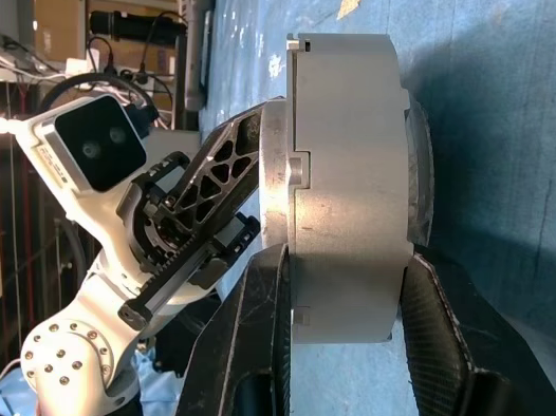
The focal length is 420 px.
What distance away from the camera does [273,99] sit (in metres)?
0.10

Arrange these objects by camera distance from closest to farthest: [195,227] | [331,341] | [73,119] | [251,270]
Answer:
[251,270] → [331,341] → [195,227] → [73,119]

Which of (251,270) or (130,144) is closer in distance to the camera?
(251,270)

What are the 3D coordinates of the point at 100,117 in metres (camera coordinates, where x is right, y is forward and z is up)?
(-0.086, 0.206, 0.044)

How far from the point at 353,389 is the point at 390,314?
10.0 centimetres

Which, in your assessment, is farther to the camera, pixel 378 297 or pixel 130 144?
pixel 130 144

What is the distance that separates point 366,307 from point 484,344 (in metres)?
0.03

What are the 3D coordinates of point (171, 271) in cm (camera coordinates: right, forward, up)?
(-4.1, 16.3, -2.5)

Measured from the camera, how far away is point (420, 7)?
0.14 m

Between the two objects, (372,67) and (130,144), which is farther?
(130,144)

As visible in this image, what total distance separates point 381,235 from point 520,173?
4.0cm

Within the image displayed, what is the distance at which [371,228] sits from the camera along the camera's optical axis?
86mm

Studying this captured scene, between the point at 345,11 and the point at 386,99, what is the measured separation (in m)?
0.12

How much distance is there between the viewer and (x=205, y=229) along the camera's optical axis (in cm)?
16.9

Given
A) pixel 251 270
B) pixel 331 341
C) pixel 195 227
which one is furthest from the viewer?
pixel 195 227

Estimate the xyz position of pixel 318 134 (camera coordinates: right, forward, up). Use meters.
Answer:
(0.009, 0.089, 0.016)

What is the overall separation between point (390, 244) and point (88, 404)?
240 mm

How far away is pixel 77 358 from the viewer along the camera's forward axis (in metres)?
0.24

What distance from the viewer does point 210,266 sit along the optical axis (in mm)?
194

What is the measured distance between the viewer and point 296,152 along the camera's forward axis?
0.09 meters

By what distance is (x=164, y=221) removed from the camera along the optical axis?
0.17 m

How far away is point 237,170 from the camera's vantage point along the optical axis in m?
0.16

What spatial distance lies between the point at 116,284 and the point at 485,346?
21.3cm
